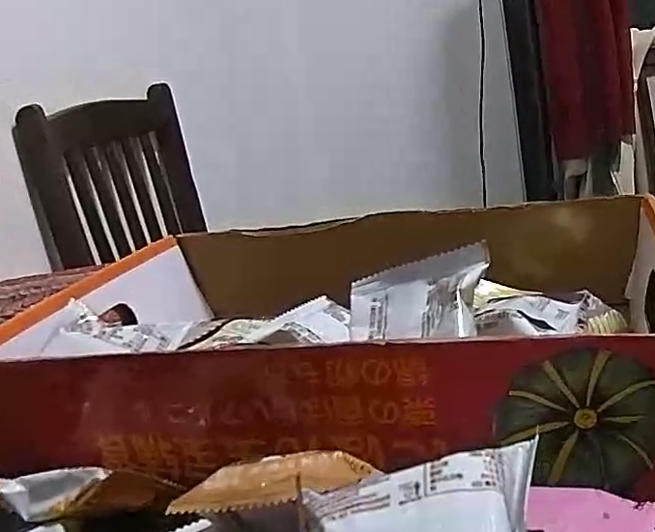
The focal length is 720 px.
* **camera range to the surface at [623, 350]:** 20 centimeters
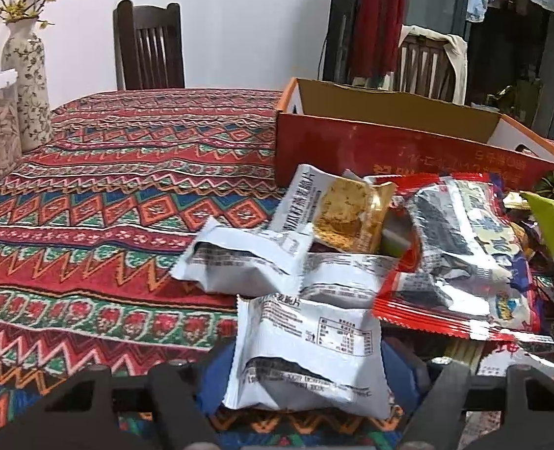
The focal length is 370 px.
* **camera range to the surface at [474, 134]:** 49 centimeters
